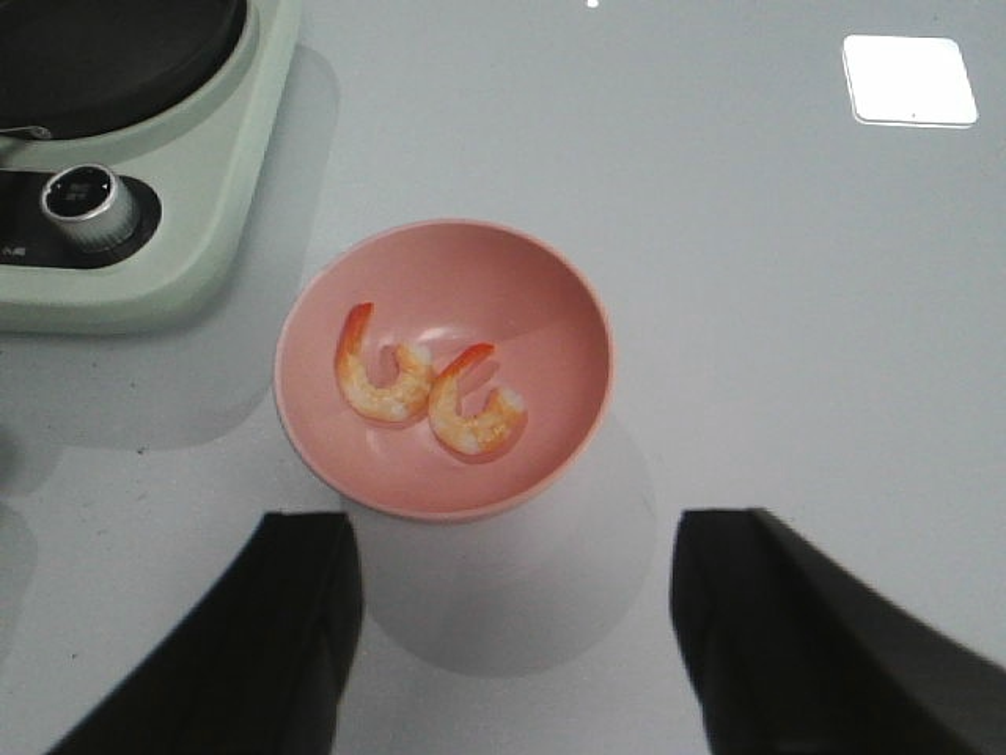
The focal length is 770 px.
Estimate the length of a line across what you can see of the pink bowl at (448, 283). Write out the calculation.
True span ~ 13.2 cm
Opposite edges: (275, 370), (612, 370)
Span in pixels = 612 - 275 = 337 px
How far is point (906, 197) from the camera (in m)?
0.414
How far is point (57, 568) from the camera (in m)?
0.328
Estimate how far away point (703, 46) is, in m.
0.473
